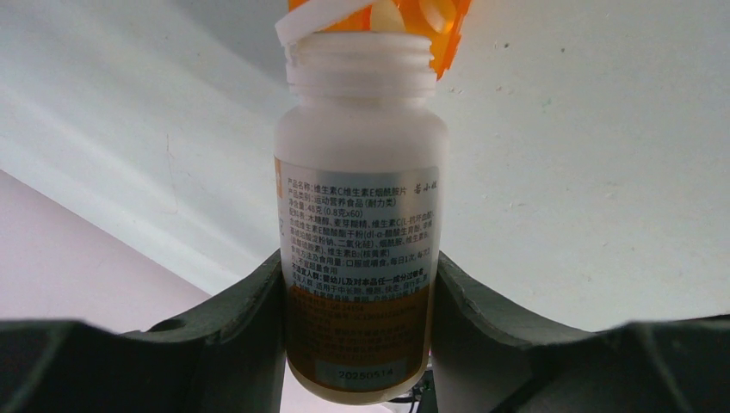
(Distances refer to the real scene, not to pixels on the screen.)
how far away is pixel x=389, y=385 from pixel x=266, y=144
Tell me briefly.
Close to 16.5 centimeters.
Please tell me whether pixel x=503, y=129 or pixel x=238, y=348 is farther from the camera. Tell me briefly.
I think pixel x=503, y=129.
distance camera pixel x=389, y=385
Tell me briefly.
Maybe 10.9 centimeters.
